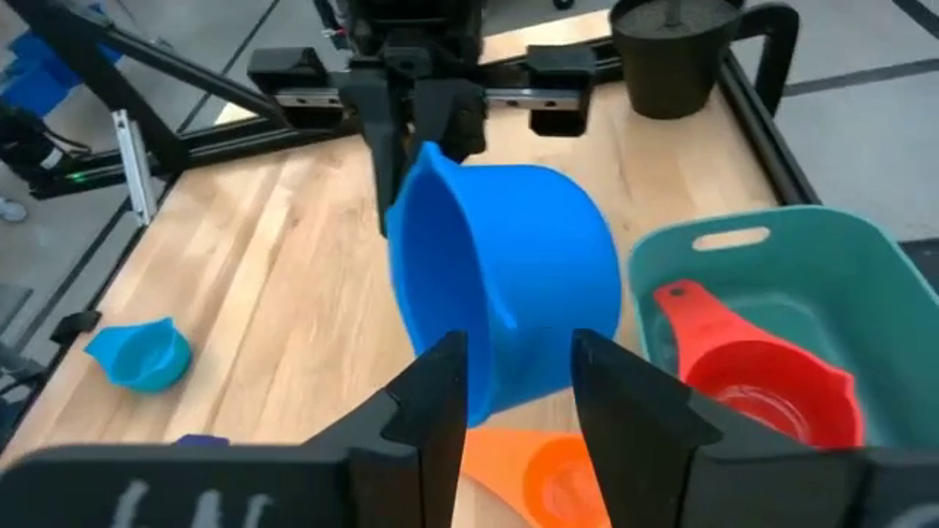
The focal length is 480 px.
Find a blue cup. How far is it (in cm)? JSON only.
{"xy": [503, 250], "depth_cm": 11.9}
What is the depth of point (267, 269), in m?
0.510
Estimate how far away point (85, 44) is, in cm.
55.1
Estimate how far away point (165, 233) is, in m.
0.605
